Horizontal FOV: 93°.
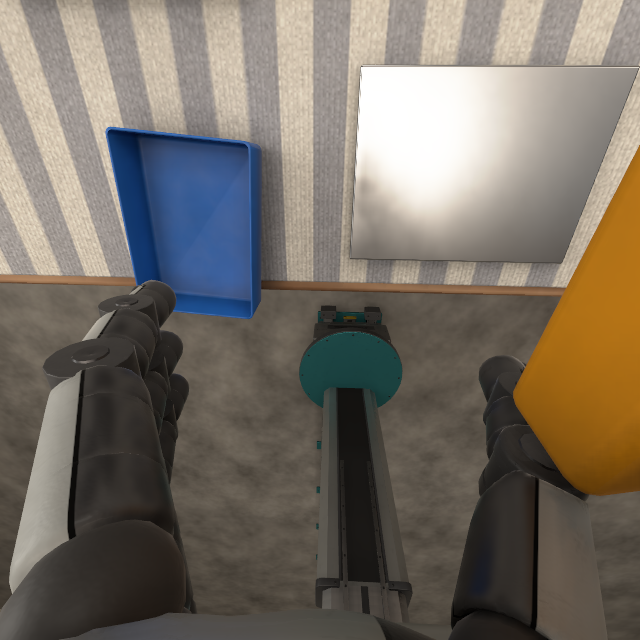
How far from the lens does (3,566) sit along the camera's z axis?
2.724 meters

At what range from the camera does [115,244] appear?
1.460 ft

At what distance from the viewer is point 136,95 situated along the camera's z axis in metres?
0.359

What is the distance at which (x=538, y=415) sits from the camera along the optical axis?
0.228 feet

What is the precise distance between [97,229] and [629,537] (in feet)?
11.467

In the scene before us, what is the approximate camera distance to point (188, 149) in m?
0.380

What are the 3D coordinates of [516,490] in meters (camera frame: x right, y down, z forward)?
(0.046, 0.040, 0.070)

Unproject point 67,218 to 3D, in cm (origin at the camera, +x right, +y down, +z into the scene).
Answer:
(-36.3, -14.6, 43.0)

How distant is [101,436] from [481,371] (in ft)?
0.440

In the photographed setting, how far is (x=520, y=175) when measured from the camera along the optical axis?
1.221 ft

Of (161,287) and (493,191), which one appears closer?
(161,287)

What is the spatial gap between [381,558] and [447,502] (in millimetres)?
1631

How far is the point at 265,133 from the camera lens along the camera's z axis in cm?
37.2

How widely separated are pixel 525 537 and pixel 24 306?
2.034 meters

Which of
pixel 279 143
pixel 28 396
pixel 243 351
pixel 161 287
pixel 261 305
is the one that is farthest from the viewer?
pixel 28 396

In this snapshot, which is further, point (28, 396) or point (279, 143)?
point (28, 396)

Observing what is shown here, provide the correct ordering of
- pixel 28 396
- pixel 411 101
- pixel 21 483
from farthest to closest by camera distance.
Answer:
pixel 21 483, pixel 28 396, pixel 411 101

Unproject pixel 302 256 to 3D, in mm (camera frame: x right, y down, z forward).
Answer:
(-26, -94, 442)

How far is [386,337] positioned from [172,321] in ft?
3.352

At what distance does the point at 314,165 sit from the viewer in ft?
1.268

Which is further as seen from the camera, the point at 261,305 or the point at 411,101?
the point at 261,305

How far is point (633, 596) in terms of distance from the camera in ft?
8.308

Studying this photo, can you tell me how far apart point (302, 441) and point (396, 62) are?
181.1 centimetres
